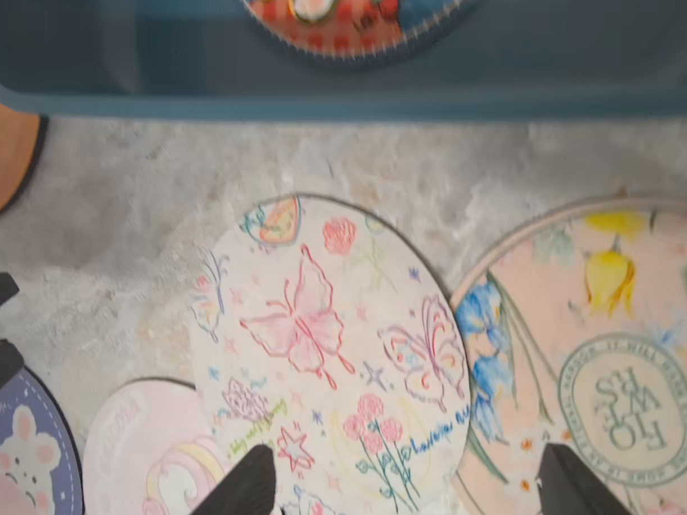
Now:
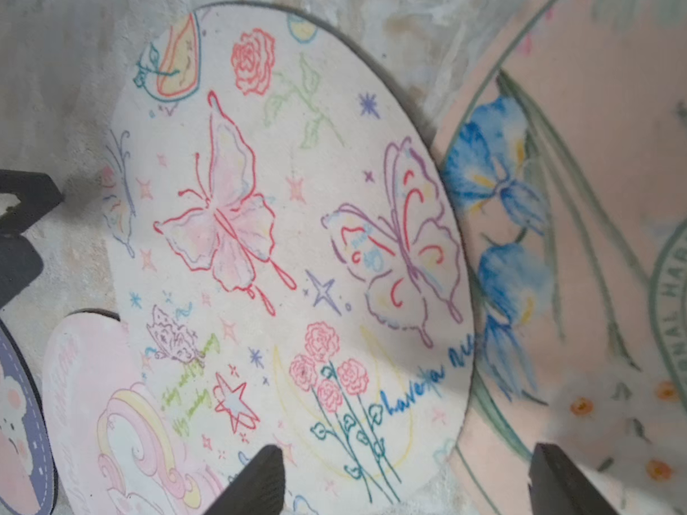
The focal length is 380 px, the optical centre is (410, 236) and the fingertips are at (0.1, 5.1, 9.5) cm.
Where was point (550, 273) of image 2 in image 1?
[511, 374]
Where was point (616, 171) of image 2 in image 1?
[542, 327]
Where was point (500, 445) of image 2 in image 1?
[482, 469]
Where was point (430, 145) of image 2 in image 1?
[448, 300]
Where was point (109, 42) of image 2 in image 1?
[218, 195]
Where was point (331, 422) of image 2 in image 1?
[373, 460]
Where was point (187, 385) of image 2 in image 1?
[254, 437]
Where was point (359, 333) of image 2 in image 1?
[398, 402]
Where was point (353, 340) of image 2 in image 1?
[393, 407]
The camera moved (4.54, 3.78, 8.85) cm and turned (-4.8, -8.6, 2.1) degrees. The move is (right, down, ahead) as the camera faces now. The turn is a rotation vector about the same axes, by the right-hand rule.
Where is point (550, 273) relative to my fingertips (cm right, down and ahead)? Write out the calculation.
Match in image 1: (511, 374)
Lens distortion: small, but non-square pixels can throw off triangulation
Depth by eye ≈ 9.9 cm
Right of the camera = (x − centre x) × depth / focal length = (550 − 410) × 9.9 / 380 = 3.6 cm
Down from the camera = (y − centre y) × depth / focal length = (273 − 236) × 9.9 / 380 = 1.0 cm
From the fingertips = (right, down, depth) − fingertips = (3.6, 1.0, 9.9) − (0.1, 5.1, 9.5) = (3.5, -4.1, 0.4) cm
Between the fingers? no
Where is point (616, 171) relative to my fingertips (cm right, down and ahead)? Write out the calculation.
Match in image 1: (542, 327)
Lens distortion: small, but non-square pixels can throw off triangulation
Depth by eye ≈ 8.9 cm
Right of the camera = (x − centre x) × depth / focal length = (616 − 410) × 8.9 / 380 = 4.8 cm
Down from the camera = (y − centre y) × depth / focal length = (171 − 236) × 8.9 / 380 = -1.5 cm
From the fingertips = (right, down, depth) − fingertips = (4.8, -1.5, 8.9) − (0.1, 5.1, 9.5) = (4.7, -6.6, -0.6) cm
Between the fingers? no
